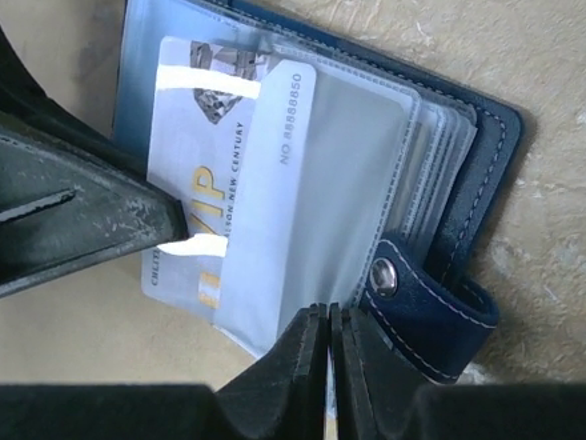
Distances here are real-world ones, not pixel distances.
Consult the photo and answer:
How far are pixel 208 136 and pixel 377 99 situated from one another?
5.5 cm

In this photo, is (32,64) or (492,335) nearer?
(492,335)

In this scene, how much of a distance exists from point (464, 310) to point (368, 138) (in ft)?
0.154

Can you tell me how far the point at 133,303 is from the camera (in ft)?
0.830

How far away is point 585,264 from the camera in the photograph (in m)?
0.123

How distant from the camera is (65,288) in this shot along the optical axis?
0.967 ft

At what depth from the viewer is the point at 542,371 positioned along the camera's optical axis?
13.3 centimetres

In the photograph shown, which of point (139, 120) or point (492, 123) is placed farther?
point (139, 120)

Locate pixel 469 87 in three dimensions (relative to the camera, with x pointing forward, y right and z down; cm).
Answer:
(13.7, 4.3, -3.2)

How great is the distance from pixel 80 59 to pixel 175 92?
11.3 centimetres

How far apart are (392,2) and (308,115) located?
0.038 meters

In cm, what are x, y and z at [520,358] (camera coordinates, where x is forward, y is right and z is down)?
(13.7, 5.5, 3.3)

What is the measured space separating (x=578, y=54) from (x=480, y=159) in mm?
32

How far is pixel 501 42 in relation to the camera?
13.0 cm

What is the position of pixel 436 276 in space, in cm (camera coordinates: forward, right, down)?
(14.1, 3.5, 1.4)

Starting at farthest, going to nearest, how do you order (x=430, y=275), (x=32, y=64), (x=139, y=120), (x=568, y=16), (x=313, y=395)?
(x=32, y=64)
(x=139, y=120)
(x=430, y=275)
(x=568, y=16)
(x=313, y=395)

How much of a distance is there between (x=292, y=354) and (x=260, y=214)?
65 millimetres

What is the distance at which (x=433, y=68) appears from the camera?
0.143m

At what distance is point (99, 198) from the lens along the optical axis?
0.599 ft

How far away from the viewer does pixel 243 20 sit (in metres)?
0.179

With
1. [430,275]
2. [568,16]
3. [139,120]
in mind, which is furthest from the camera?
[139,120]

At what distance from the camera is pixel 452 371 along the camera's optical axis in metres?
0.137

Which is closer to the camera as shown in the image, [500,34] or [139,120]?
[500,34]
